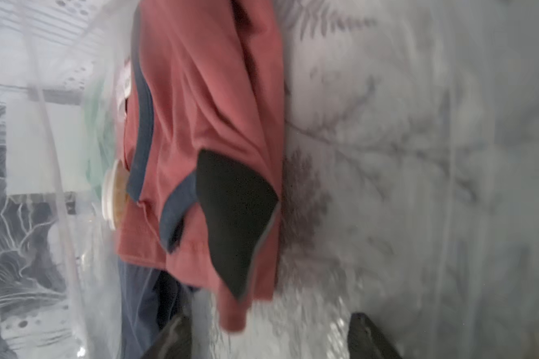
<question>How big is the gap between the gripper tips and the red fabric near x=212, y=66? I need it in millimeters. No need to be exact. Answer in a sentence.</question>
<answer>I estimate 91 mm.</answer>
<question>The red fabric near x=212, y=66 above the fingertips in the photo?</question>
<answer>Yes.</answer>
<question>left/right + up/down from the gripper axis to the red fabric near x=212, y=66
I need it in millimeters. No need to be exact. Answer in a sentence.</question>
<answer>Move 22 mm to the left and 75 mm up.</answer>
